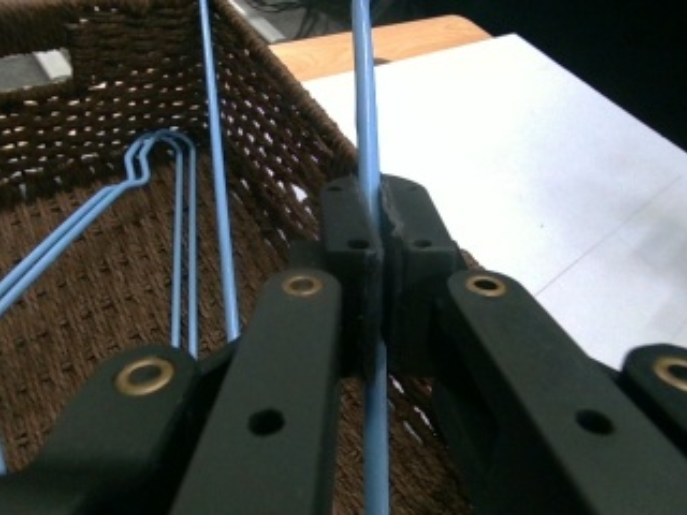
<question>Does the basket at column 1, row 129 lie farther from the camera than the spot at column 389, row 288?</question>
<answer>Yes</answer>
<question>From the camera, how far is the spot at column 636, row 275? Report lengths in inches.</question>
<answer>Approximately 16.1 inches</answer>
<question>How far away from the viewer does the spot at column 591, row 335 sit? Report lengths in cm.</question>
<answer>Approximately 35.2 centimetres</answer>
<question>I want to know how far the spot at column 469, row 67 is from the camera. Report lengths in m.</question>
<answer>Approximately 0.578 metres</answer>
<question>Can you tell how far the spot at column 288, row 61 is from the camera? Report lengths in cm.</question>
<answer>Approximately 52.1 centimetres</answer>
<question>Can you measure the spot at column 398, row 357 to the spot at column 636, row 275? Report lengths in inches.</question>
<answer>Approximately 15.8 inches</answer>
